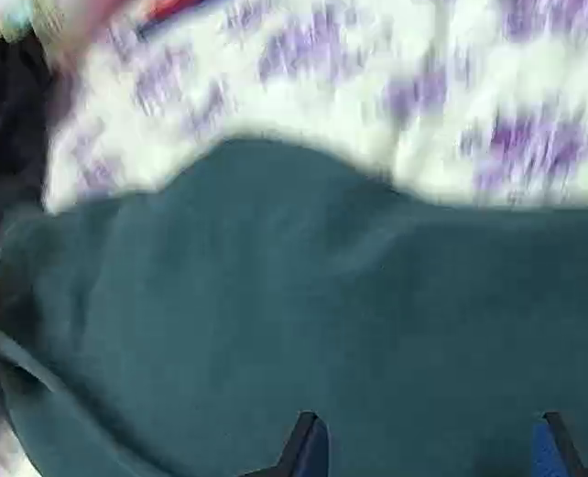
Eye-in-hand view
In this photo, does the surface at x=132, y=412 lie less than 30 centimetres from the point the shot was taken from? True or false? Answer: True
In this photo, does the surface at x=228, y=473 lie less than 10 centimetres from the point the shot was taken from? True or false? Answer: False
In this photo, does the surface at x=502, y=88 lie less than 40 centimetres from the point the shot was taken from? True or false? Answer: True
